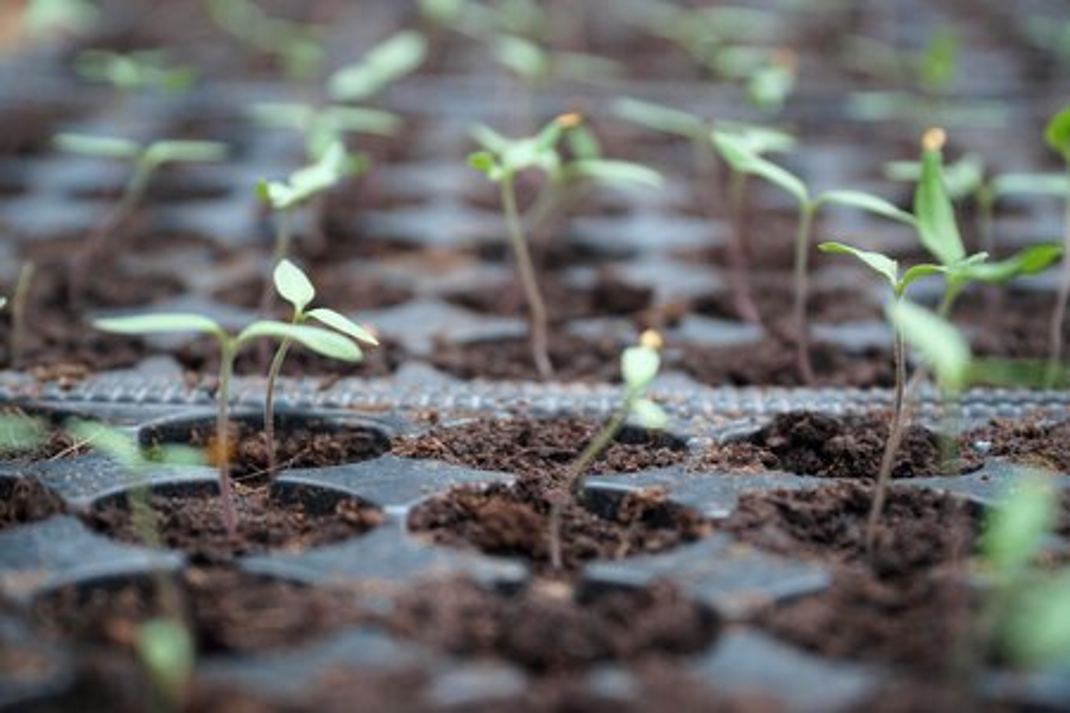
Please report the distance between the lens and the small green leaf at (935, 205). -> 30.2 centimeters
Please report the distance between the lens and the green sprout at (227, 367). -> 27.5 centimeters
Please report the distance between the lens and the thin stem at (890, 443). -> 28.9 centimeters
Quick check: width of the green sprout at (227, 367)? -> 3.6 centimeters
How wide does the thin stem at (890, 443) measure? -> 0.2 centimeters
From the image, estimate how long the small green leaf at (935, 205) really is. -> 2.0 centimeters
